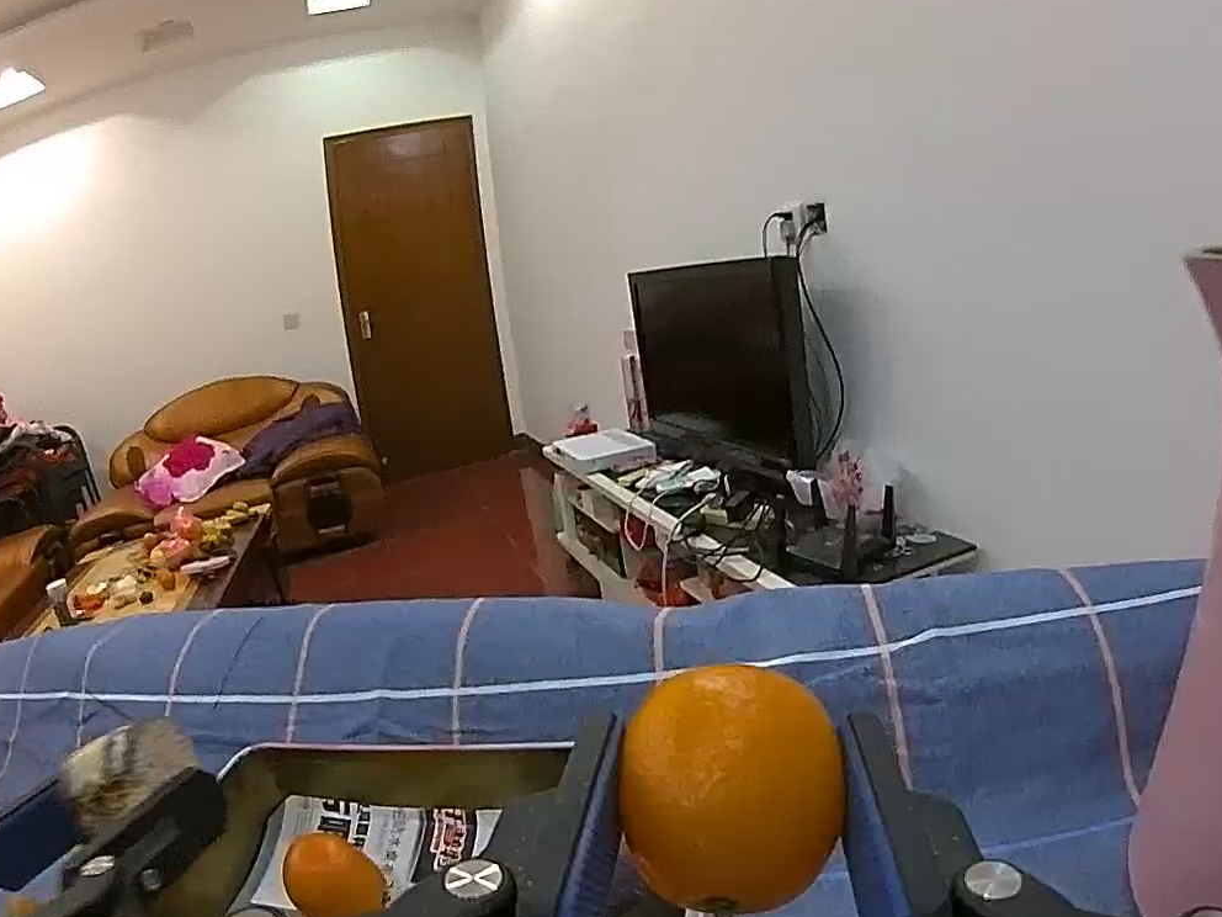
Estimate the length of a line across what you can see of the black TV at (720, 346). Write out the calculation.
Physical span ≈ 48.5 cm
Edge pixels: (712, 263), (734, 469)
Span in the image = √((734 − 712)² + (469 − 263)²) = 207 px
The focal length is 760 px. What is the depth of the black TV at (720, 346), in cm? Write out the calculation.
Distance = focal length × physical span / span in the image = 760 × 48.5 / 207 = 178.1 cm
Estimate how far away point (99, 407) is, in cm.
307.6
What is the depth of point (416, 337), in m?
3.971
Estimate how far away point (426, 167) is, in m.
3.728
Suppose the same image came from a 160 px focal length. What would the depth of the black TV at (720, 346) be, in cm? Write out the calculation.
Distance = focal length × physical span / span in the image = 160 × 48.5 / 207 = 37.5 cm
